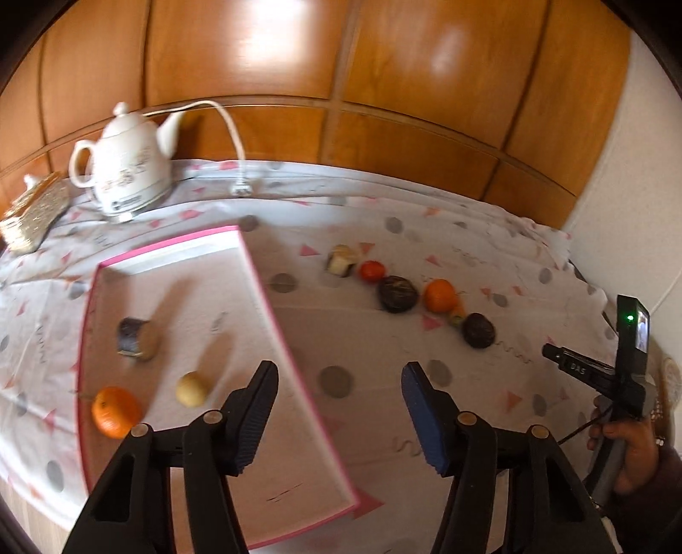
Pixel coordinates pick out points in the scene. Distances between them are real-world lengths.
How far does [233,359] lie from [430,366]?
18.1 centimetres

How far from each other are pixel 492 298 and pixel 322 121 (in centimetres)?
41.3

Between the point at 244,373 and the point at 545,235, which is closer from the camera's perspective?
the point at 244,373

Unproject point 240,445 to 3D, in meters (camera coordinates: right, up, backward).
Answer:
(-0.029, -0.044, -0.064)

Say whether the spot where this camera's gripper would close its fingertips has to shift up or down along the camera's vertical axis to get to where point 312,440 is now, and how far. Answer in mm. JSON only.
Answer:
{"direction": "down", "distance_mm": 70}

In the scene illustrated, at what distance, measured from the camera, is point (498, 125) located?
1.278 feet

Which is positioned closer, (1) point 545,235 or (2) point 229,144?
(2) point 229,144

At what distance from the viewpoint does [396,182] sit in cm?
47.8

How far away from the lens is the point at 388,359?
236 millimetres

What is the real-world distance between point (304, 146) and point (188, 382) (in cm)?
44.0

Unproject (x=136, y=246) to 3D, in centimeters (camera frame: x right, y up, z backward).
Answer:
(-26.1, 6.6, -25.9)

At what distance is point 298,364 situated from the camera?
0.702 ft

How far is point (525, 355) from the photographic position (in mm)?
271

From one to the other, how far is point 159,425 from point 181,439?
135 millimetres

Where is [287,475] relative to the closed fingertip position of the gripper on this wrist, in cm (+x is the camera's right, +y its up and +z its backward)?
(-3.5, -9.0, -1.9)

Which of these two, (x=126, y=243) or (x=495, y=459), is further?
(x=126, y=243)

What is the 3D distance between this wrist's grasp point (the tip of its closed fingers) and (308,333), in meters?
0.11

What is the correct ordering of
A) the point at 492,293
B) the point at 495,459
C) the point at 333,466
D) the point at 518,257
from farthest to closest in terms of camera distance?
1. the point at 518,257
2. the point at 492,293
3. the point at 333,466
4. the point at 495,459

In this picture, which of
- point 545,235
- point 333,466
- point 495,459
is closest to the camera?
point 495,459

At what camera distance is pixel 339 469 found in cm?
13.6

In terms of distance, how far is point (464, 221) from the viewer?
1.393 ft

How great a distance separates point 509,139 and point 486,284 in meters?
0.37

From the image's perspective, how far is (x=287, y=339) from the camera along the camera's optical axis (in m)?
0.23

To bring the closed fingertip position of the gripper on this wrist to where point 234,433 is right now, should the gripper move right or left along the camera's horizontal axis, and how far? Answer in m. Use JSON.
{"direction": "left", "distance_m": 0.031}

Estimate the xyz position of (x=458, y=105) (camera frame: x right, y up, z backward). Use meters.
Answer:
(0.231, 0.369, -0.365)

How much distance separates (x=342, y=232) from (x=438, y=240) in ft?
0.55

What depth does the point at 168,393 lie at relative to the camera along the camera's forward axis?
168 mm
